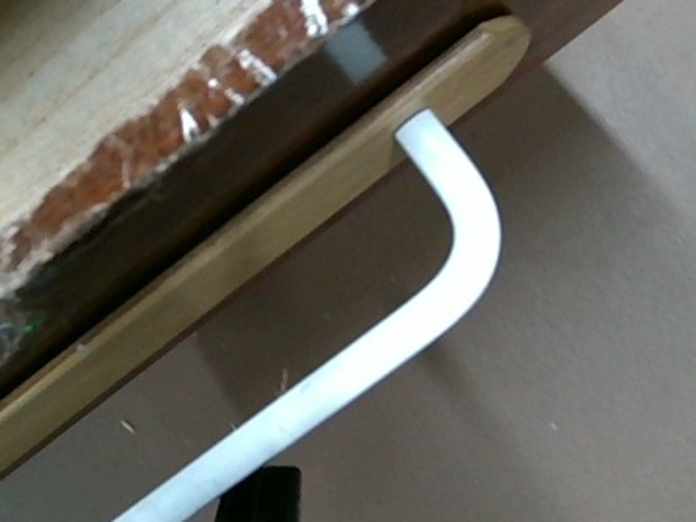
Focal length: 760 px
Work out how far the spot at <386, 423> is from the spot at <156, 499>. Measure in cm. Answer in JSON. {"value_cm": 15.7}
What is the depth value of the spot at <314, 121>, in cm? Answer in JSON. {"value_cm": 11.4}
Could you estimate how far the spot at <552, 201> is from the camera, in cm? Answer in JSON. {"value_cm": 26.8}
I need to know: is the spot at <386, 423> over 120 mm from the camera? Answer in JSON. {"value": true}
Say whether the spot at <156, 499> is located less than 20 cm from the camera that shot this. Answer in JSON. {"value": true}
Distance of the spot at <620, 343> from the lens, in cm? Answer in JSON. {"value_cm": 25.8}
